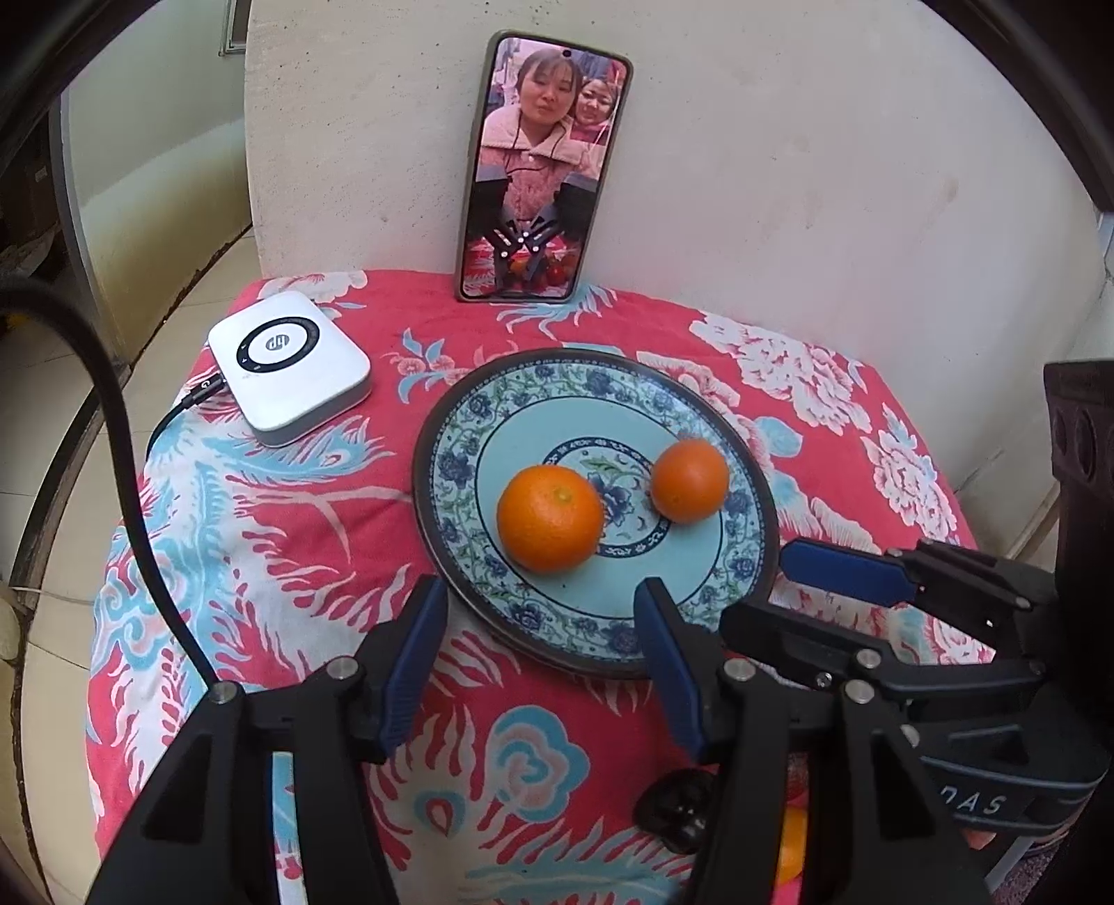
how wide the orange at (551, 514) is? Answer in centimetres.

3.3 centimetres.

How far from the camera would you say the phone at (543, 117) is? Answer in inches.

6.2 inches.

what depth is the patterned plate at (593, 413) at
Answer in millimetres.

186 millimetres.

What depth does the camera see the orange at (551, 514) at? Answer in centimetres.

12.6 centimetres.

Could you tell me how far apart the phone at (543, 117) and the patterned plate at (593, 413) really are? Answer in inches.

6.2 inches.

